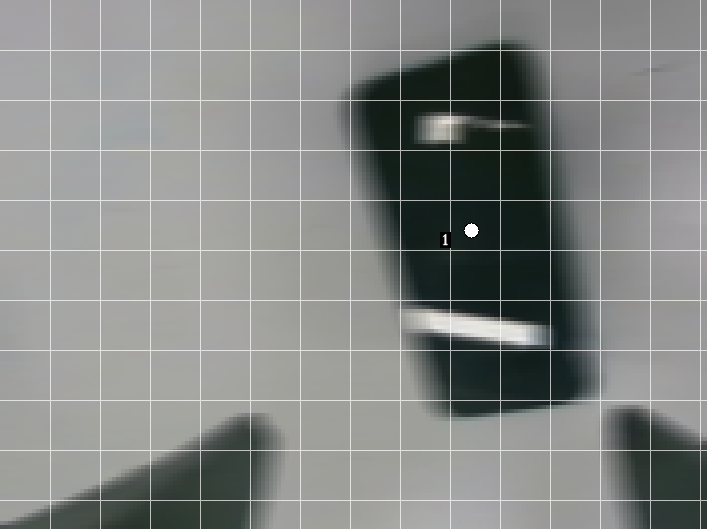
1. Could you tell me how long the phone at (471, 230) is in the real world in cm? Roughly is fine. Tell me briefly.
Estimated 14cm.
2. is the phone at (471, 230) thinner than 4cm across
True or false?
False.
